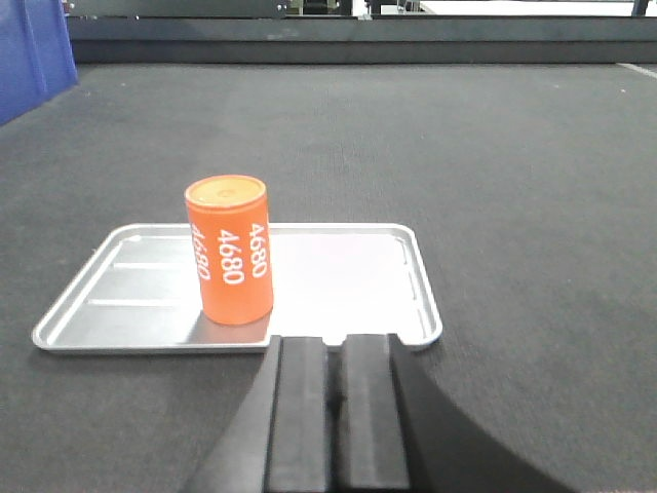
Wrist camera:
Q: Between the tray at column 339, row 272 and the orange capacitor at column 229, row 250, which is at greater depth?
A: the tray
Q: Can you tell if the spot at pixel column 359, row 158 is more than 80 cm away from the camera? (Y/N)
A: N.
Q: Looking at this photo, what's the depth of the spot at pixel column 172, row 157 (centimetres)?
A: About 56.5 cm from the camera.
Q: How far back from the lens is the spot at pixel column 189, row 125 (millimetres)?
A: It's roughly 665 mm from the lens.
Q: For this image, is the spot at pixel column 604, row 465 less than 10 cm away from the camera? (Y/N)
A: N.
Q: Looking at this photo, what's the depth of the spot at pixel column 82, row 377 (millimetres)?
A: Close to 278 mm.
